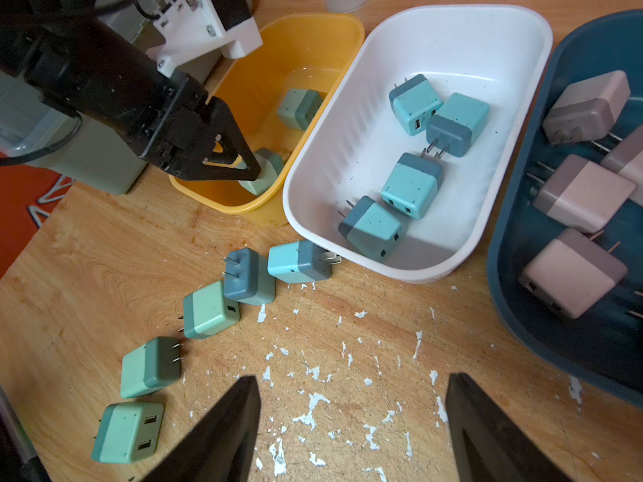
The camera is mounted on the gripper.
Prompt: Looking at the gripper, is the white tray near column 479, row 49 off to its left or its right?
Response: Right

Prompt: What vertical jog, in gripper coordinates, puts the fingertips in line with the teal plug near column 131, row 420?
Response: Down by 15.6 centimetres

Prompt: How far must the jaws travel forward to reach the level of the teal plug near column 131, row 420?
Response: Roughly 8.1 centimetres

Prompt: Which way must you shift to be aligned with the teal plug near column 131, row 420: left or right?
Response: Left

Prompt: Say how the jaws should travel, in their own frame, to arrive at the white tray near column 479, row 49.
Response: Right by 12.5 centimetres, up by 12.2 centimetres, forward by 25.7 centimetres

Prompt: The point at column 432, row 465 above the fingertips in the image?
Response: No

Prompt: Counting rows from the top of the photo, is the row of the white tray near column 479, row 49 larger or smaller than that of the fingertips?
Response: Smaller

